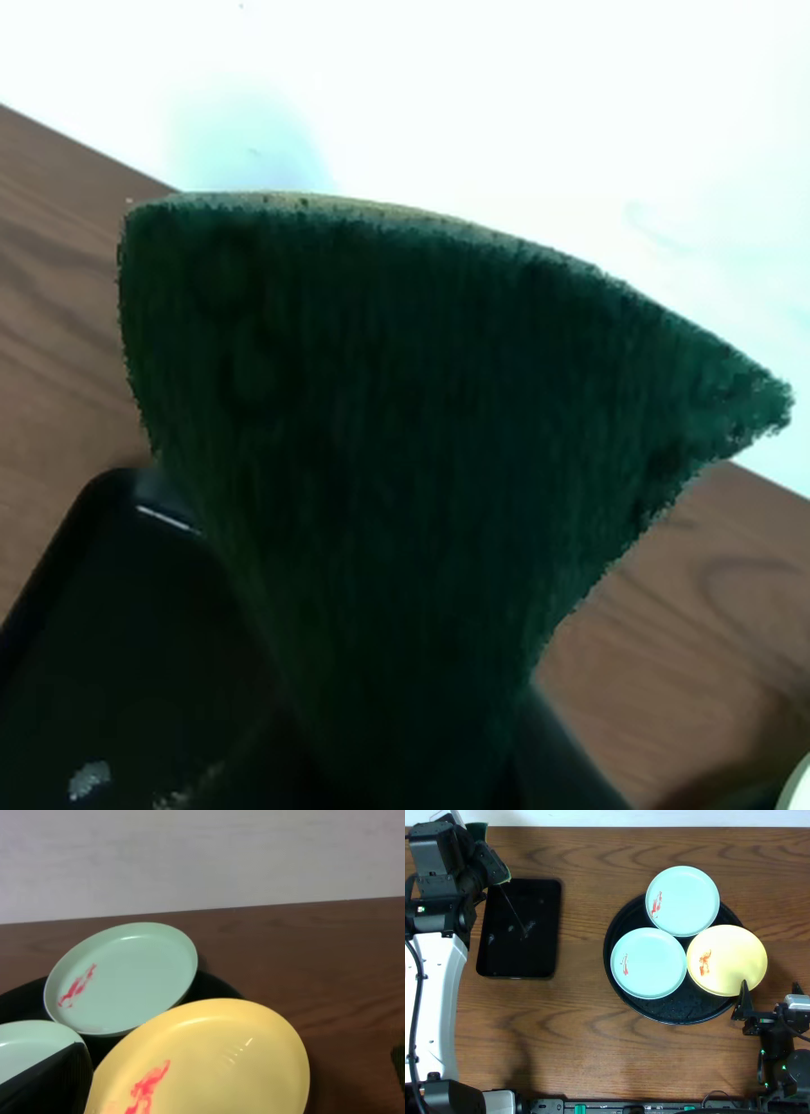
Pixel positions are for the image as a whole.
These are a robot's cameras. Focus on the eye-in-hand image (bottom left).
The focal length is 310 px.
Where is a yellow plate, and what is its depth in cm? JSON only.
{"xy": [210, 1057], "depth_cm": 28.3}
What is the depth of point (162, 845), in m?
0.54
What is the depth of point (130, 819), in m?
0.52
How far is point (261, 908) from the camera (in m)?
0.59
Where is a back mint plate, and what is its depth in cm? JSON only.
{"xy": [124, 974], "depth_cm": 39.4}
